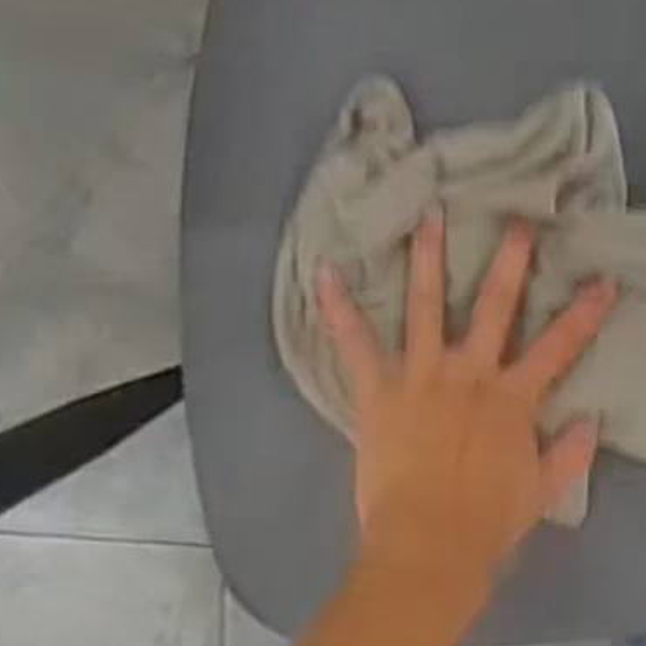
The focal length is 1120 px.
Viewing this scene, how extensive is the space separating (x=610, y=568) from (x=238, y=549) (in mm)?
220

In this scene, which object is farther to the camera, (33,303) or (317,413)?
(33,303)

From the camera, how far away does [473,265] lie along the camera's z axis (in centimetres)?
58.3

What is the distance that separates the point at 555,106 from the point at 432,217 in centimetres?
8.5

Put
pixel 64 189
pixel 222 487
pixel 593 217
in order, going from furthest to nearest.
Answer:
1. pixel 64 189
2. pixel 222 487
3. pixel 593 217

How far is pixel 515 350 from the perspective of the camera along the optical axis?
58.9 cm

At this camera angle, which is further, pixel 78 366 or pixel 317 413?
pixel 78 366

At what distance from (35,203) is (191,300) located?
473mm

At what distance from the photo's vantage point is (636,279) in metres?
0.579

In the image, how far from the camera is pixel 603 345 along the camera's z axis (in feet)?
1.941

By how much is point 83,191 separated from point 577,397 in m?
0.587

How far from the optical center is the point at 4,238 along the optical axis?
1055 mm

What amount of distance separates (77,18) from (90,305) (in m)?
0.273

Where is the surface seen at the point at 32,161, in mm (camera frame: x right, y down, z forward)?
(-269, -149, 1041)

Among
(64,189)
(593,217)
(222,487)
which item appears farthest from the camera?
(64,189)

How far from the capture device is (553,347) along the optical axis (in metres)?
0.588

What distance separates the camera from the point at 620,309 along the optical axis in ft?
1.919

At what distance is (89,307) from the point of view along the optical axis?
1.097 meters

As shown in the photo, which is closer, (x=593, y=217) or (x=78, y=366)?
(x=593, y=217)

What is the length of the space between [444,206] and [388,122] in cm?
5.3

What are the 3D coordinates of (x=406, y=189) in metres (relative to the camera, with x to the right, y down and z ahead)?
(0.043, -0.068, 0.572)

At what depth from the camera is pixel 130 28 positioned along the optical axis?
3.291 ft

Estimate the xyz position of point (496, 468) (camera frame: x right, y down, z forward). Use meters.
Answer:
(0.083, 0.070, 0.542)
